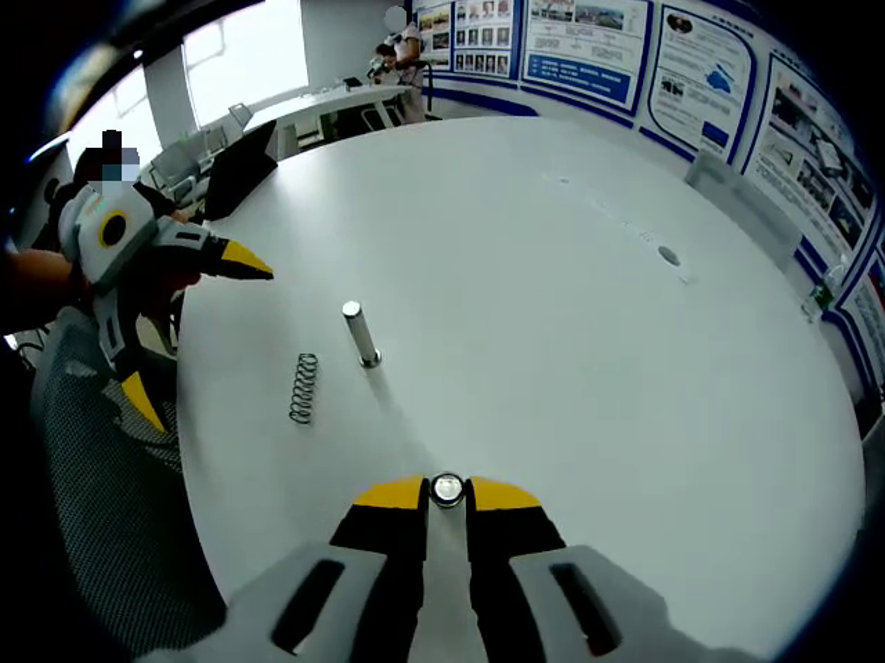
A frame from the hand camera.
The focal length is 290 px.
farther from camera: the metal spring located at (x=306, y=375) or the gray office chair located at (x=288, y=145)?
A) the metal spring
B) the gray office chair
B
